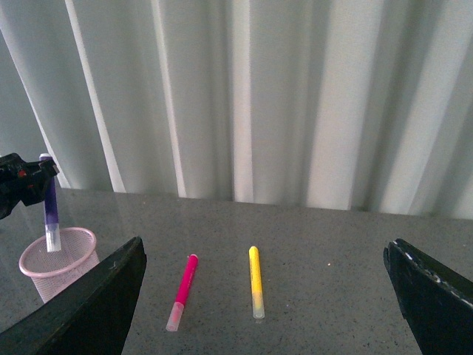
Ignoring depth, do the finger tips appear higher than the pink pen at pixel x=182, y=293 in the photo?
Yes.
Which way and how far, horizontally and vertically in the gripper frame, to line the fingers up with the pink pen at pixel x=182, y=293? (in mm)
Move 88 millimeters to the left and 289 millimeters down.
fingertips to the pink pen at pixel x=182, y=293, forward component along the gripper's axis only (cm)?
Something like 21.3 centimeters.
